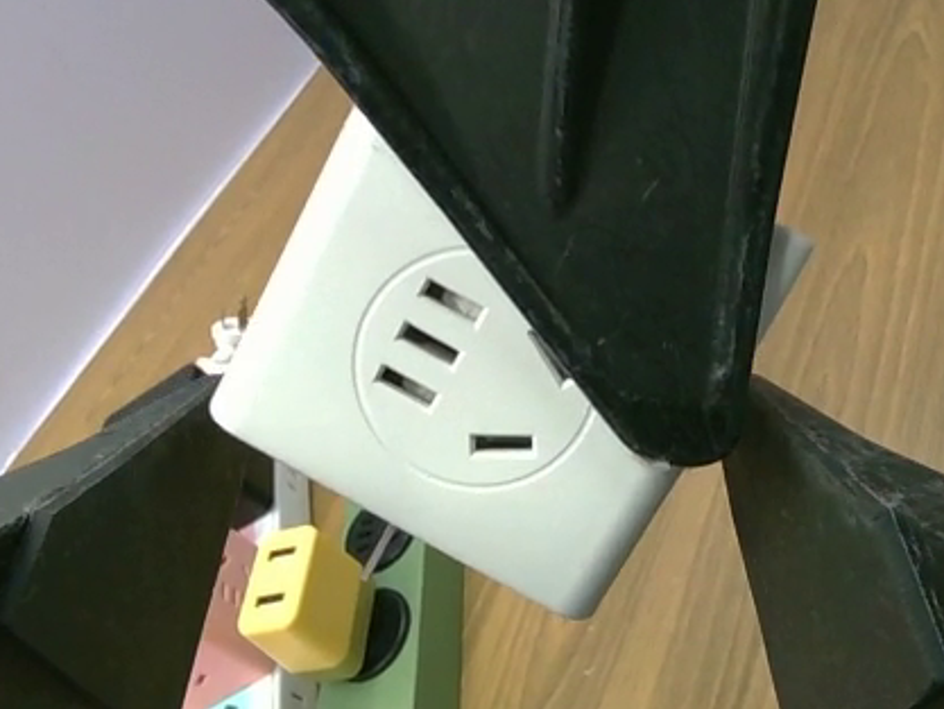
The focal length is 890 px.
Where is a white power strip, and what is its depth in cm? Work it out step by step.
Location: (388, 374)
Opposite edges: (280, 265), (671, 483)
Size in pixels = sqrt((671 - 280)^2 + (483 - 265)^2) = 448 px
Real size ≈ 5.7 cm
Distance from the camera = focal length * real size / size in pixels = 890 * 5.7 / 448 = 11.3 cm
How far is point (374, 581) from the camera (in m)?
0.348
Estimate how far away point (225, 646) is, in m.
0.341
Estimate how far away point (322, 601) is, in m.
0.314
